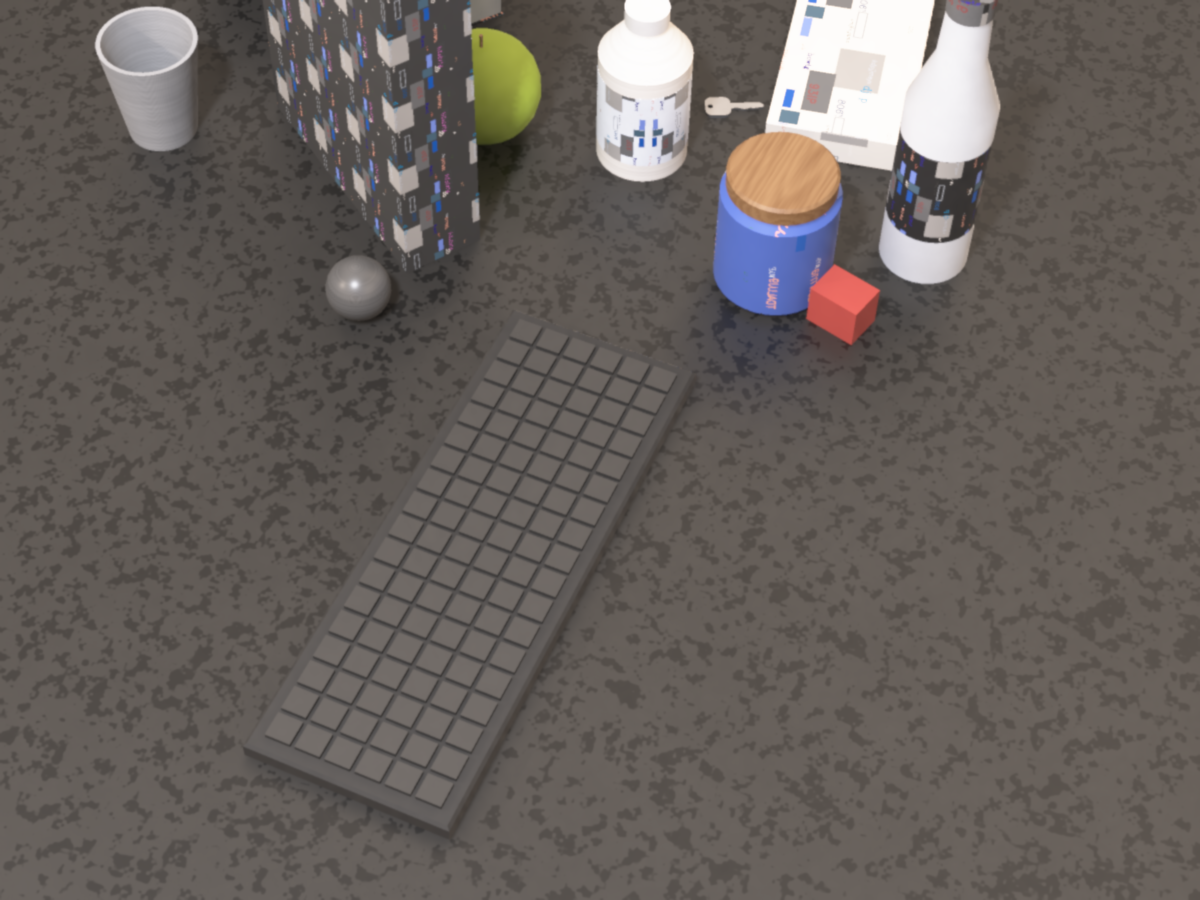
### Estimate how far from the lens the cup at [155, 95] is. Measure in cm. Answer in JSON.
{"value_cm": 148}

### how far the key at [725, 107] from the bottle at [643, 93]
Measure in cm. Answer in JSON.
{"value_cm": 12}

### The bottle at [643, 93] is how far from the camera, in cm? Answer in JSON.
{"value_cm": 146}

### What is the direct line distance between point [1117, 375] and the cup at [155, 95], in cm? Answer in JSON.
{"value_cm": 67}

